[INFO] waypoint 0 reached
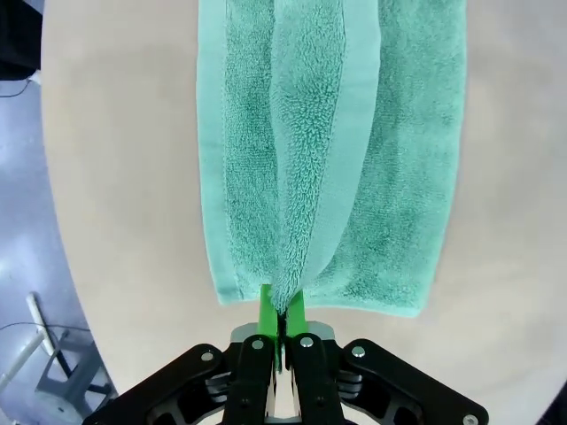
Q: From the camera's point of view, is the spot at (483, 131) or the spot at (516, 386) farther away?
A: The spot at (516, 386)
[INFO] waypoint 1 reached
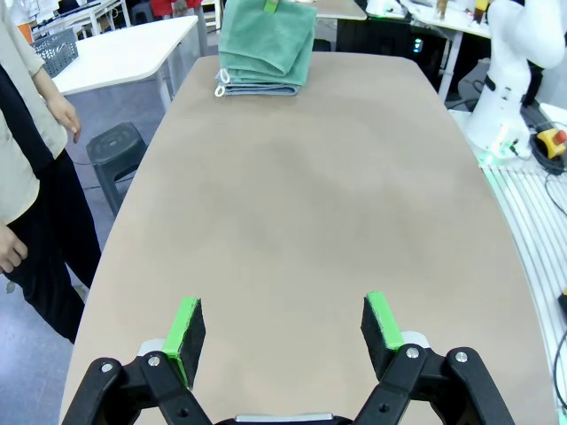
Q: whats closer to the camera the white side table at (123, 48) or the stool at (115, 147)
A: The white side table
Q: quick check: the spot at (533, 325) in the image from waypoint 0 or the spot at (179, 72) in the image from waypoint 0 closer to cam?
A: The spot at (179, 72) in the image from waypoint 0
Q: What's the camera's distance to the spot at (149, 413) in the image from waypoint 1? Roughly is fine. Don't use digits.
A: Twenty-eight centimetres
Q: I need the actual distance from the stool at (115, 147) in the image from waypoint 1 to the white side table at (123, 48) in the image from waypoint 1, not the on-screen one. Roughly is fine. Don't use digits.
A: Forty-nine centimetres
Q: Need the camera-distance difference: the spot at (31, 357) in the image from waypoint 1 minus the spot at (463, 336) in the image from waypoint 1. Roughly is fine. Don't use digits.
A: Seventy-eight centimetres
